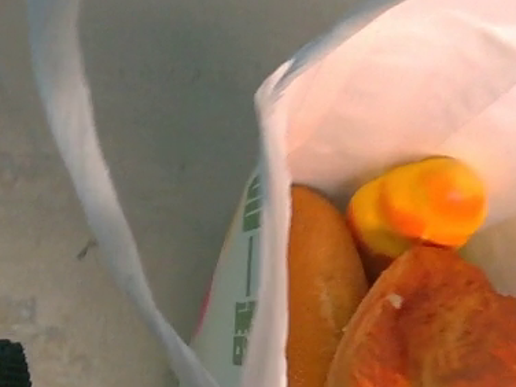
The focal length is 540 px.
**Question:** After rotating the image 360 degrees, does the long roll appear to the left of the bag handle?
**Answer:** no

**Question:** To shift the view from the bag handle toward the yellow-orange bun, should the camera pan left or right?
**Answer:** right

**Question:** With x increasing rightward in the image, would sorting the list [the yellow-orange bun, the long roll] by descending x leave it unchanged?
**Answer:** yes

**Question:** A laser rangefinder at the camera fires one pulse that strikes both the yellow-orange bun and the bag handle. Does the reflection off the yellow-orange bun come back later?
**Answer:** no

